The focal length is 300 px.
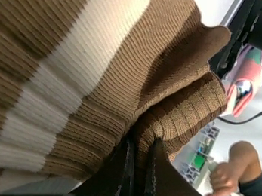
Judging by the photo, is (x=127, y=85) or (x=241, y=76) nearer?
(x=127, y=85)

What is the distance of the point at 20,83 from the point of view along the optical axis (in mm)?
68

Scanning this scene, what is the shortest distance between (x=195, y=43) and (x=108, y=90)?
0.050m

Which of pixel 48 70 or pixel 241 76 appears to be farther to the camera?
pixel 241 76

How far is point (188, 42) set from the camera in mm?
124

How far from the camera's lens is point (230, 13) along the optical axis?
10.51 inches

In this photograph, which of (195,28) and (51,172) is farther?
(195,28)

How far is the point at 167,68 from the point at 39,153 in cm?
6.2

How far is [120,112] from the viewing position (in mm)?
106

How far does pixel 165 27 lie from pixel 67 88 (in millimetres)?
44

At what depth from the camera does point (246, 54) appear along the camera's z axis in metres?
0.716

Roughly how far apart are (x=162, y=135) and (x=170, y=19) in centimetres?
5.6

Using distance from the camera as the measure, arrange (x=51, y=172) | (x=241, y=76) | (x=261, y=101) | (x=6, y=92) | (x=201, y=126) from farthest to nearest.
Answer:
(x=261, y=101) > (x=241, y=76) > (x=201, y=126) > (x=51, y=172) > (x=6, y=92)

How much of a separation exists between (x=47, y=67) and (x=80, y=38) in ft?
0.034

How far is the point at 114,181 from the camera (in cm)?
8.9

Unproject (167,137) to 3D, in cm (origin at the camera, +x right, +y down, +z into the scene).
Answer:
(1.7, 1.9, 14.0)

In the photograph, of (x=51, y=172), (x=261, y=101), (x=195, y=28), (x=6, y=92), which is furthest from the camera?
(x=261, y=101)

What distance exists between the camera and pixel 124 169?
0.098 meters

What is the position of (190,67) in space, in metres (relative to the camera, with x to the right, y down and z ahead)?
(0.026, -0.013, 0.127)

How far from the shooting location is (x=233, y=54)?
350mm

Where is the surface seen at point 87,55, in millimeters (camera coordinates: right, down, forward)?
(-11, -11, 78)

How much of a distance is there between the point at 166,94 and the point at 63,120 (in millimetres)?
61

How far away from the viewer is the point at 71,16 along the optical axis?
0.222 ft
